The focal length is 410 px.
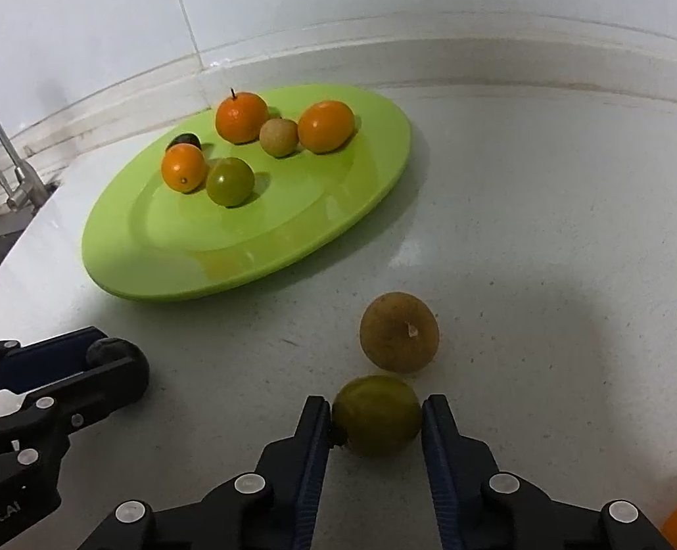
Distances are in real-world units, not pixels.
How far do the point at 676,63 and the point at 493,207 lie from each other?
10.68 inches

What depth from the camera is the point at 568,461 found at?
108 mm

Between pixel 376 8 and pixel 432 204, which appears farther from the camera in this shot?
pixel 376 8

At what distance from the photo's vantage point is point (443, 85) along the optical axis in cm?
30.9

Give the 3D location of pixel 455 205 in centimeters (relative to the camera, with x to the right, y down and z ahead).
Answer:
(6.0, -3.7, 20.2)

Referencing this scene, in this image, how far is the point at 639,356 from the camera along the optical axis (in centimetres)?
12.4

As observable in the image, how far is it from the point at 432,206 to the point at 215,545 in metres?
0.184

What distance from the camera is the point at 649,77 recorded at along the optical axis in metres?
0.249

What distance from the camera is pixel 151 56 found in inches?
13.23

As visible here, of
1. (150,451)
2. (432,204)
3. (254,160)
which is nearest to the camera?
(150,451)

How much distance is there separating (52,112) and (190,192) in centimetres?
33.6

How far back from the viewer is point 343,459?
0.416ft

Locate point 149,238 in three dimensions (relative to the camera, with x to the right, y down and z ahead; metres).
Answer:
(-0.116, -0.023, 0.229)

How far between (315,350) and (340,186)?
0.304 ft

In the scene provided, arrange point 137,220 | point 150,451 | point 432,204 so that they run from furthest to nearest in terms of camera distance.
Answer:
point 137,220
point 432,204
point 150,451

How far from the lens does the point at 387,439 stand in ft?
0.350

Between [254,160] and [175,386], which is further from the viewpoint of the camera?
[254,160]

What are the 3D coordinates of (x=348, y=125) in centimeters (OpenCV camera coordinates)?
(0.5, -9.1, 23.7)

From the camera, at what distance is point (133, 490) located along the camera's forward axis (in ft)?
0.427

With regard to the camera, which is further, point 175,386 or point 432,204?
point 432,204

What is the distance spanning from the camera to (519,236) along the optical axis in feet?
0.586

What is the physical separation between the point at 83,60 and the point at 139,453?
42.0 cm

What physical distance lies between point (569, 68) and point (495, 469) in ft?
1.098
